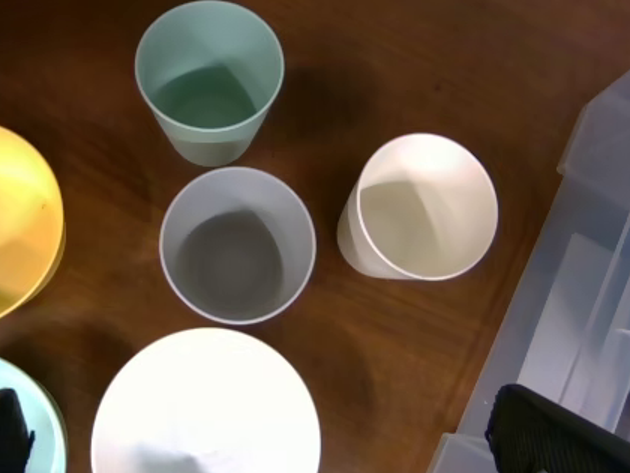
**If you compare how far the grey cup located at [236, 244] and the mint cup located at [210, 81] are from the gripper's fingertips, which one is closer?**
The grey cup.

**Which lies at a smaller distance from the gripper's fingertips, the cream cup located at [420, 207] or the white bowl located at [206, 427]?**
The white bowl.

